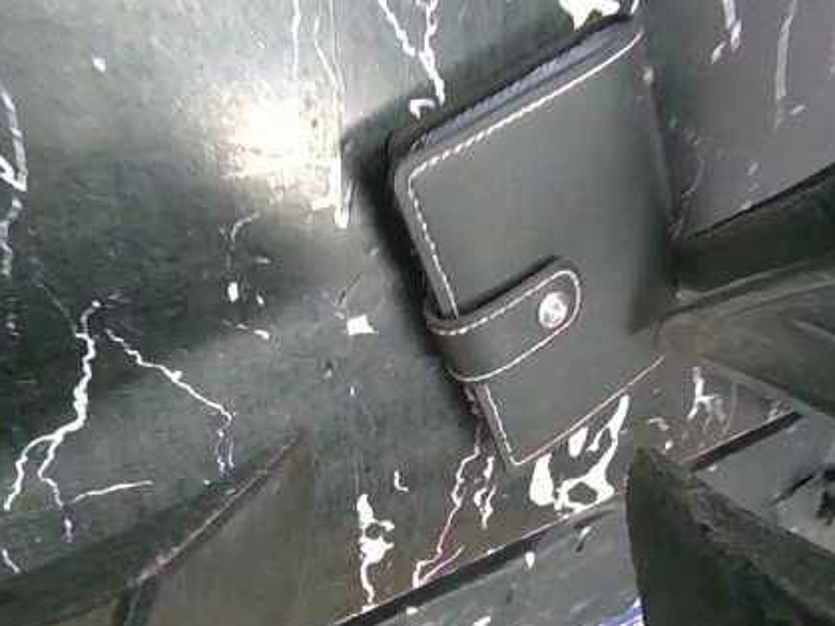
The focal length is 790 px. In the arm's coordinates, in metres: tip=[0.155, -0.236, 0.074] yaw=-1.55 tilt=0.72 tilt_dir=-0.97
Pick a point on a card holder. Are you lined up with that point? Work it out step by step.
Card holder: pixel (533, 190)
Spot straight below the gripper: (326, 338)
Gap right in the picture ~ 0.051 m
Gap up in the picture ~ 0.032 m
Picture right, in the arm's axes = (cos(yaw), sin(yaw)) = (cos(-1.55), sin(-1.55)) = (0.021, -1.000)
Picture up, in the arm's axes = (-sin(yaw), cos(yaw)) = (1.000, 0.021)
Move = gap right * picture right + gap up * picture up = 0.051 * (0.021, -1.000) + 0.032 * (1.000, 0.021) = (0.033, -0.050) m
Target = tip + move = (0.155, -0.236) + (0.033, -0.050) = (0.188, -0.286) m
Length of the move = sqrt(0.033**2 + (-0.050)**2) = 0.060 m
Lined up (within 0.02 m)? 0.060 >= 0.02, so no
